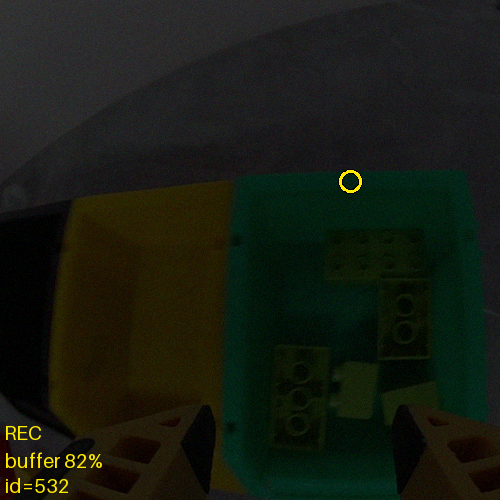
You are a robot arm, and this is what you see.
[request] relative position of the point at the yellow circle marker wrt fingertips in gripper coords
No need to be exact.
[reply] Right 1 inch, then up 1 inch, then forward 4 inches.
